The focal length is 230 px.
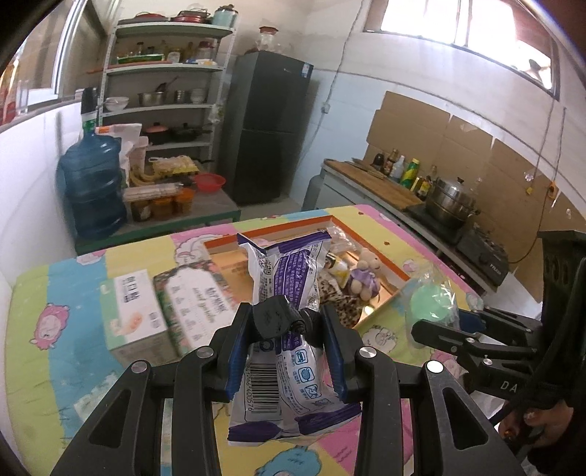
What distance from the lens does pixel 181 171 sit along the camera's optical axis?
1204 mm

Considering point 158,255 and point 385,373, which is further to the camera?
point 158,255

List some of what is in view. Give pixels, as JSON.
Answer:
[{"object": "purple-and-white snack packet", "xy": [285, 293]}]

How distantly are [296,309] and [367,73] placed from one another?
2072 mm

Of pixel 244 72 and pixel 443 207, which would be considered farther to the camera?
pixel 244 72

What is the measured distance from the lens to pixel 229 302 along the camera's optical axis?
0.231 metres

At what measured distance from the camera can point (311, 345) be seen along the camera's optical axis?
0.307 feet

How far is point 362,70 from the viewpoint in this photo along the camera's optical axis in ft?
4.560

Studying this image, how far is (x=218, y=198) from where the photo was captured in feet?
3.634

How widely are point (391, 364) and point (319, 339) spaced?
0.126 feet

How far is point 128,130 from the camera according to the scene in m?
0.832

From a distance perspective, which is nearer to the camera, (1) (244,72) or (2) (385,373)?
(2) (385,373)

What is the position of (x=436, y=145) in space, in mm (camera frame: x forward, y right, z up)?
(1166, 999, 715)

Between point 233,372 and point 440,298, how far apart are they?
0.161 meters

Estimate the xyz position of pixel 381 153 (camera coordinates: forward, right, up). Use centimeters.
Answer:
(152.6, 70.9, 75.2)

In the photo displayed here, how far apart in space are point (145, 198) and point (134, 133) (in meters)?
0.467

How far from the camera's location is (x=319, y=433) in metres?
0.075

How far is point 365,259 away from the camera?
380mm
